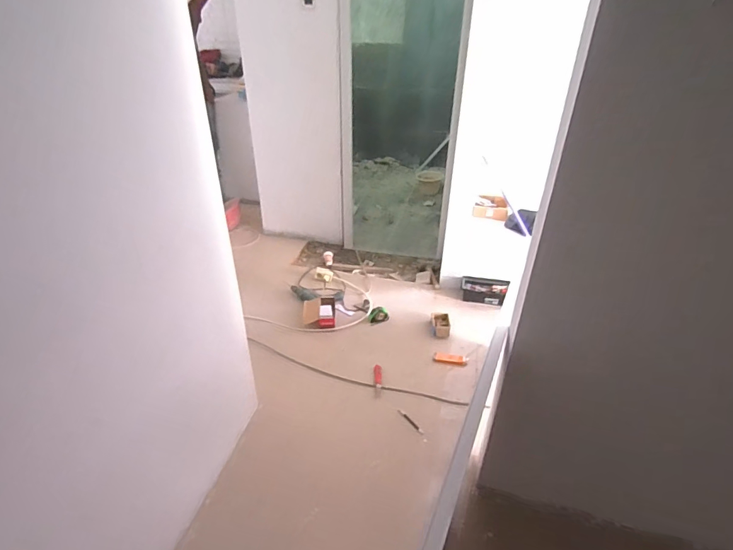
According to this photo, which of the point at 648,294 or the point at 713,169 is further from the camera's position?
the point at 648,294

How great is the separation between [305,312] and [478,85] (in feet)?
3.734

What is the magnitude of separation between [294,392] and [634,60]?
1.350 meters

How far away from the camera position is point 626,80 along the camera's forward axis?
75.5 cm

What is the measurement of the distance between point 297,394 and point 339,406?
0.526 ft

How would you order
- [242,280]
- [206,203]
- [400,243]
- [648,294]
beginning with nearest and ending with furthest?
[648,294] < [206,203] < [242,280] < [400,243]

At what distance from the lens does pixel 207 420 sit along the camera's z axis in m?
1.287

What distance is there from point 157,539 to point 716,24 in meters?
1.618

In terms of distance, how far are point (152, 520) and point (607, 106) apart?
143.2 centimetres

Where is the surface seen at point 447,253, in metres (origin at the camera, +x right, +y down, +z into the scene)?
(0.366, -0.098, 2.007)

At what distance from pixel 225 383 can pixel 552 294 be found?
0.977m

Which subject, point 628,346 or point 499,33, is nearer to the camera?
point 628,346

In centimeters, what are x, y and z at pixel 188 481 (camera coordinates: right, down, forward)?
(-52.9, 61.2, 123.1)

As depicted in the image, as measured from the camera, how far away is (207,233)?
3.705 feet

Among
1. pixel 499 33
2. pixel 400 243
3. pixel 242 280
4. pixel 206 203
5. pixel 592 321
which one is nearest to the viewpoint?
pixel 592 321

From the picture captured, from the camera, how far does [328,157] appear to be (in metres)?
2.152

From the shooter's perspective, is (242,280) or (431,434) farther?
(242,280)

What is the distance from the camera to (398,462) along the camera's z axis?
143.2cm

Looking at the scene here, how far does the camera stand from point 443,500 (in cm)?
76.8

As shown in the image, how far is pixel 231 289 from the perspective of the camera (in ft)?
4.158

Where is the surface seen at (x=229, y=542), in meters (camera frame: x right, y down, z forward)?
(-0.400, 0.777, 1.215)

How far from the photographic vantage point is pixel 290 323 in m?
1.795

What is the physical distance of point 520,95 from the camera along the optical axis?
1704mm
